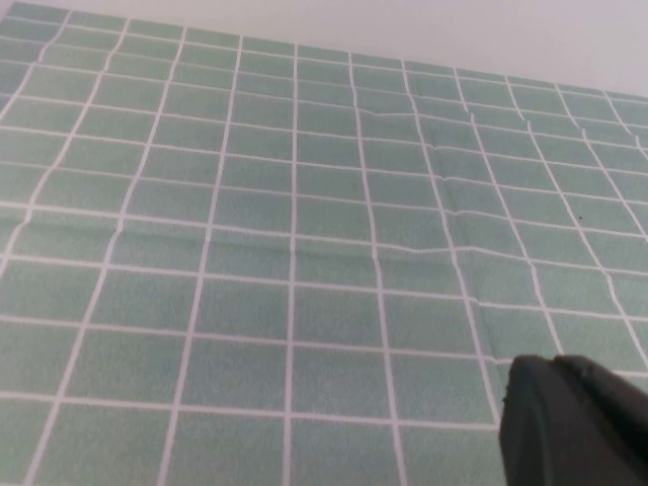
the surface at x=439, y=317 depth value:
33.7 centimetres
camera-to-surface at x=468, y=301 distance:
35.0 centimetres
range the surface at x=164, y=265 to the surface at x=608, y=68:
47.9 centimetres
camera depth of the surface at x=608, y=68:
59.5 centimetres
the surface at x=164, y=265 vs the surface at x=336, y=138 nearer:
the surface at x=164, y=265
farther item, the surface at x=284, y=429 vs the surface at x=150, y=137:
the surface at x=150, y=137
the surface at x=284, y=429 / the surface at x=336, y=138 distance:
26.3 centimetres
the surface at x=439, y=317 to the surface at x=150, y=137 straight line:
24.3 centimetres
